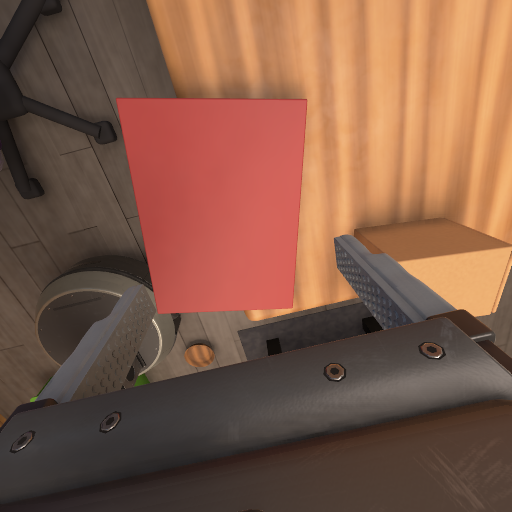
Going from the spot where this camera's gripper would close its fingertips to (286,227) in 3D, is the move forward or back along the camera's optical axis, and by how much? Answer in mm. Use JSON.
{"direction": "forward", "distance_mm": 219}

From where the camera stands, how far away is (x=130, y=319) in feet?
0.418

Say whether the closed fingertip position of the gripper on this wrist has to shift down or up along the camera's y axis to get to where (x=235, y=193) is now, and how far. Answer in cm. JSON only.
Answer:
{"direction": "up", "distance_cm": 9.4}

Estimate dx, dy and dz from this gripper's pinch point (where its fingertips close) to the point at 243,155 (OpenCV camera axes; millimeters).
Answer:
(-7, -137, 175)

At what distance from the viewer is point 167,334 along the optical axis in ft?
3.586

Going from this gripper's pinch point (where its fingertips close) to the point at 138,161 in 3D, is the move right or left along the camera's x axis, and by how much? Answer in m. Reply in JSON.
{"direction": "left", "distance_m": 0.137}

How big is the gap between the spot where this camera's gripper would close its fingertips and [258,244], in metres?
0.230

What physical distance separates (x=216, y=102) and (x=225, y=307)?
0.287m

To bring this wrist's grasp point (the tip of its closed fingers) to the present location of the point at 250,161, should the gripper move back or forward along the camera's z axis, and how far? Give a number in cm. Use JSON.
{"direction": "forward", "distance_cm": 17.9}

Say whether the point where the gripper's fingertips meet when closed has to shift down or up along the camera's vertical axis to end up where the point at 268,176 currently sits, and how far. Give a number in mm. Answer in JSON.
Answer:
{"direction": "up", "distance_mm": 115}

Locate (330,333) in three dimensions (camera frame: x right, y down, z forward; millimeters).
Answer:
(410, 426, 1435)

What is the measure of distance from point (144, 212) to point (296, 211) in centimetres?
20.6

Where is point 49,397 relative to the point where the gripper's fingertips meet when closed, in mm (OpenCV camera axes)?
(-59, 35, -66)

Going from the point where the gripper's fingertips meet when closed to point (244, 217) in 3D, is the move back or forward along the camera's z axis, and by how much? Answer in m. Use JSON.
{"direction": "forward", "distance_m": 0.209}

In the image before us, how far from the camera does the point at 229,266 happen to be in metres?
0.392

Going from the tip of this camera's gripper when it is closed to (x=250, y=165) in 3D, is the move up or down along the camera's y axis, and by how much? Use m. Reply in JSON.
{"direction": "up", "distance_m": 0.127}

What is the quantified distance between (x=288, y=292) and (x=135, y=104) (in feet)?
1.057

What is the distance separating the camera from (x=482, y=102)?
347mm

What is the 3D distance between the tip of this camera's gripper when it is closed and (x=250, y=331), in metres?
1.301

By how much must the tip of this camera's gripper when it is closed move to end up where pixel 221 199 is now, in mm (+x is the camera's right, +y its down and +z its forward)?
(-38, -87, 197)
